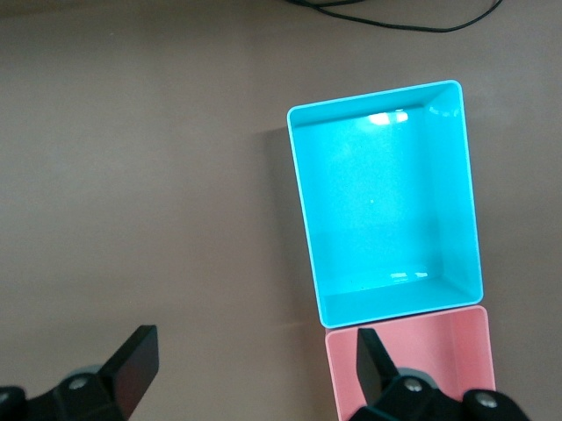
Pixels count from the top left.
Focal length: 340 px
how far away is the spot at (60, 96) from the camera in this shot
Approx. 0.553 m
Estimate how far the pink bin at (475, 350) lies from the spot at (253, 33) in the physical scene.
Approx. 0.621 m
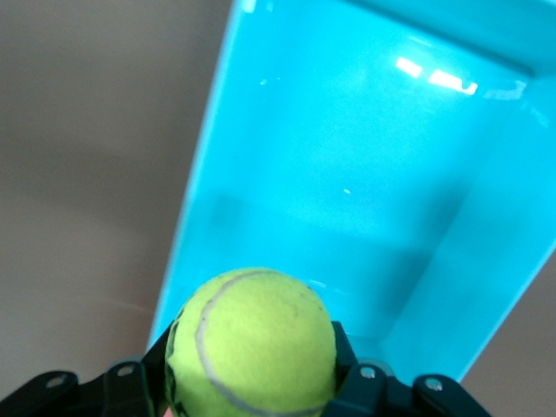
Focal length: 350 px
how far away is the ball at (250, 348) from the camera in this shot
Approx. 0.116 m
Estimate how far the spot at (171, 342) lies from the ball at (250, 348) in the physical scene.
Approx. 0.031 m
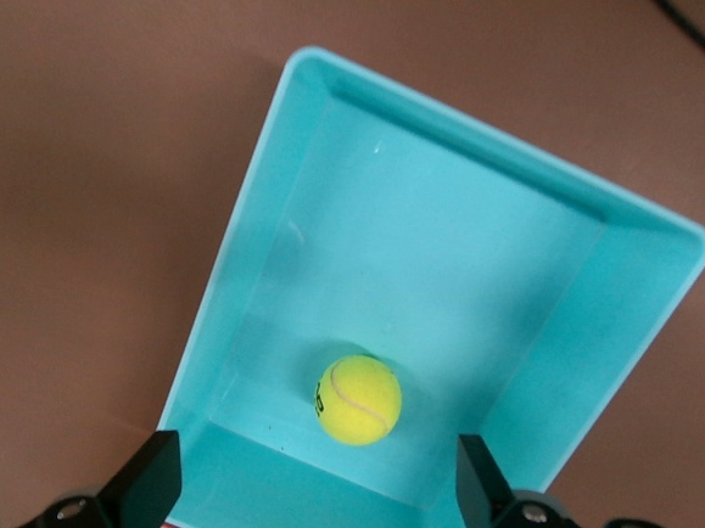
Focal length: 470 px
how far away is the spot at (283, 387) from the camera in this shot
Approx. 0.397 m
Estimate how far the spot at (4, 323) lies from the blue bin at (448, 259) in the physical scene.
Approx. 0.378 m
